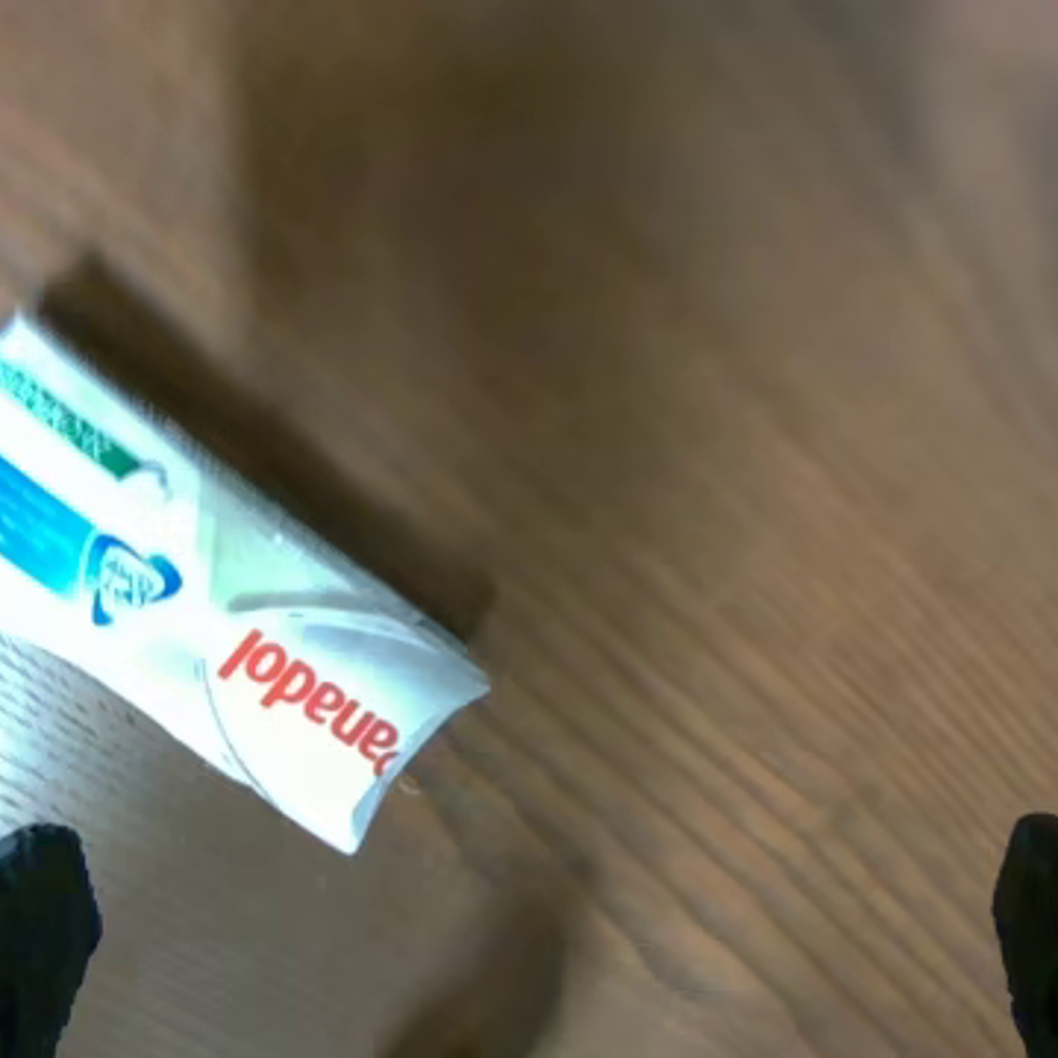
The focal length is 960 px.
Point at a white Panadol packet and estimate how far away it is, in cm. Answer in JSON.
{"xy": [54, 512], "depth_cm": 16.8}
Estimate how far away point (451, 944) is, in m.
0.26
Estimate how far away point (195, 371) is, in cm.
20.3
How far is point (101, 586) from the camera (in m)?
0.17
